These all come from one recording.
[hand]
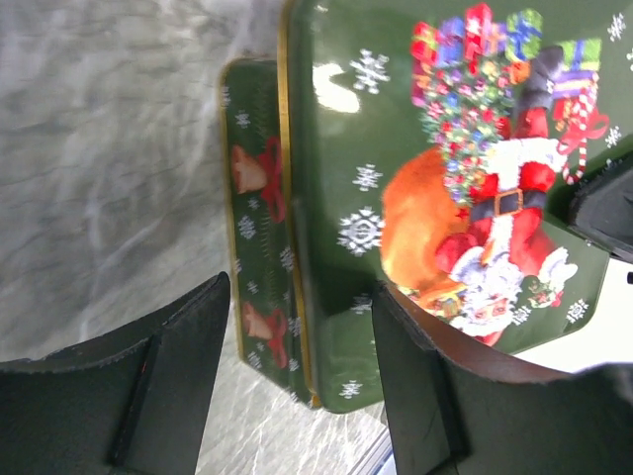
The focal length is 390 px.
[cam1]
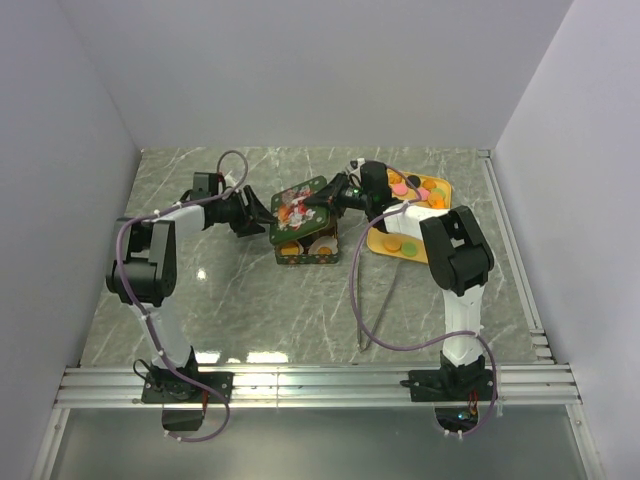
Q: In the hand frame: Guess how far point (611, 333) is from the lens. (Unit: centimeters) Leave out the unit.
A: 72.6
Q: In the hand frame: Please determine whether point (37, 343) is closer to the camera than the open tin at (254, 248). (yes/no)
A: Yes
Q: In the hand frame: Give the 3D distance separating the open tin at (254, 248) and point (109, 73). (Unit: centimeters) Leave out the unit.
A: 8.8
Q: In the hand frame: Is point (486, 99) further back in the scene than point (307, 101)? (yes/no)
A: Yes
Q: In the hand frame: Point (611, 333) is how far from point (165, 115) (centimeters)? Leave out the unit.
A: 87.8
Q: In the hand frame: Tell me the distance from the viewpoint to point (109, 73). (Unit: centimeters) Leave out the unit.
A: 12.9
